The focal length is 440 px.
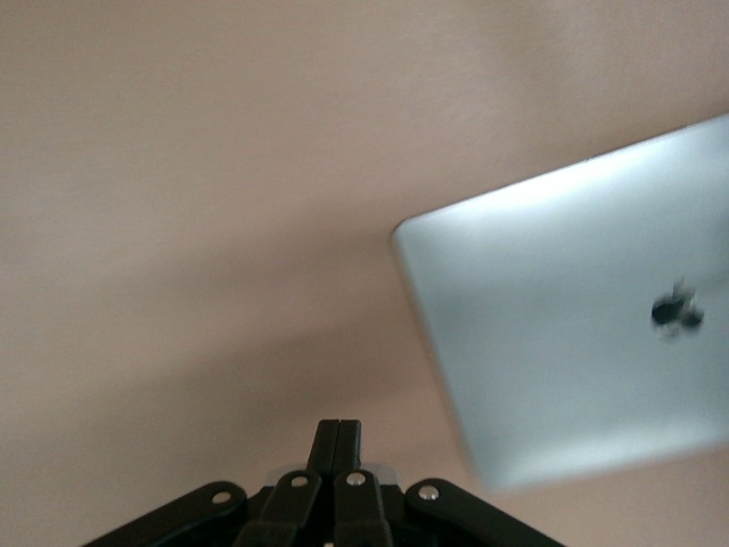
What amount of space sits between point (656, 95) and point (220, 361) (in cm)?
31.5

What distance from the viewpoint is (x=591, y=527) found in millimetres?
325

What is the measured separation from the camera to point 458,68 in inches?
9.72

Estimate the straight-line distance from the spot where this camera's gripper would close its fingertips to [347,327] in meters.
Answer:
0.13

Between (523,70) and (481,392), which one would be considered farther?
(481,392)

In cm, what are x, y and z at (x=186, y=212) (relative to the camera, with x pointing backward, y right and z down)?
(-27.8, -11.5, -4.2)

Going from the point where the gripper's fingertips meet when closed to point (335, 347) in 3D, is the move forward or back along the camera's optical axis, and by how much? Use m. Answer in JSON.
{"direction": "forward", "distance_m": 0.134}

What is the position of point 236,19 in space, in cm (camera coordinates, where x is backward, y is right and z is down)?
(-24.6, -7.4, -14.5)

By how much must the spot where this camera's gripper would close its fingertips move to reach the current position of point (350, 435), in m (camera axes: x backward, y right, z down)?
(0.018, 0.004, -0.010)

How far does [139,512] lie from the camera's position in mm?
347

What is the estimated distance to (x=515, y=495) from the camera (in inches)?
12.60

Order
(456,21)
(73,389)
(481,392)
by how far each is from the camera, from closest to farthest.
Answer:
(456,21)
(481,392)
(73,389)

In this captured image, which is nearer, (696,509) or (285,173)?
(285,173)

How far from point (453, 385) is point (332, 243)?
0.13 metres

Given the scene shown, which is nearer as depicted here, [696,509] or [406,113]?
[406,113]

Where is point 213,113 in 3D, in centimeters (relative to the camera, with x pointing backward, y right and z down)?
(-26.1, -9.2, -9.8)

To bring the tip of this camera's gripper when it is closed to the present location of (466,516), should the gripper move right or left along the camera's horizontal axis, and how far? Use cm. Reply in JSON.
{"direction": "right", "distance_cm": 3.3}

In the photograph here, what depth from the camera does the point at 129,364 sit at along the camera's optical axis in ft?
1.02

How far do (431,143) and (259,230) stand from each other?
118mm

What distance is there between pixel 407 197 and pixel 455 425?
163mm

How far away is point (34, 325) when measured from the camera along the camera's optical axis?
0.31 m

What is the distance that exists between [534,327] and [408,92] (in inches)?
6.46

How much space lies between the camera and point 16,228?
0.29 m

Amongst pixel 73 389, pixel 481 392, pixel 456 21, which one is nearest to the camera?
pixel 456 21

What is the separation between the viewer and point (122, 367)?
312 mm

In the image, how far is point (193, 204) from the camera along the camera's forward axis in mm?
277

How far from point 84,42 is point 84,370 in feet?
0.71
